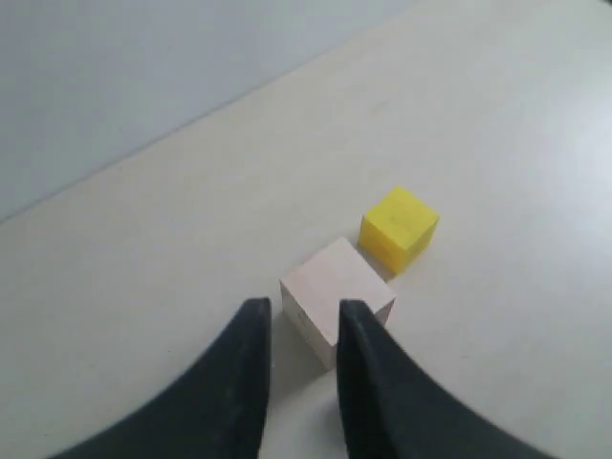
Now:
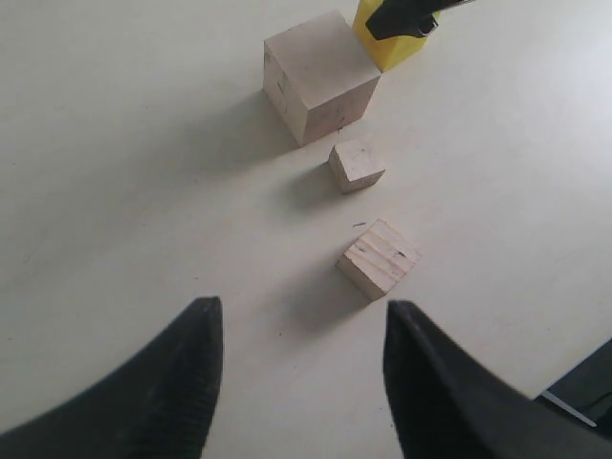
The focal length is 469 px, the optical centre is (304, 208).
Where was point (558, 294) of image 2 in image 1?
out of view
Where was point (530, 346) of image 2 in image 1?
out of view
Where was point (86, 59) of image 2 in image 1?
[115, 311]
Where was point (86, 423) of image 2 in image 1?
on the gripper
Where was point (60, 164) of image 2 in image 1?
[92, 430]
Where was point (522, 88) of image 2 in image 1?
[534, 269]
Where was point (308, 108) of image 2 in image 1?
[330, 343]
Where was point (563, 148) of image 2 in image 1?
[594, 327]
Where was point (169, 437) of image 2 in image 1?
on the gripper
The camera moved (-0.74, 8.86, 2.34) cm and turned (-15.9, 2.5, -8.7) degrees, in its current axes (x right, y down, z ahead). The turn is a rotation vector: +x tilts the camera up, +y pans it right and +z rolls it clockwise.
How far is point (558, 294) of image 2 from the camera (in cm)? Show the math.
In image 1: out of view, so can't triangulate
Depth ≈ 45.9 cm
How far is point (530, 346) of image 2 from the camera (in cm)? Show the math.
In image 1: out of view, so can't triangulate
Depth ≈ 44.1 cm
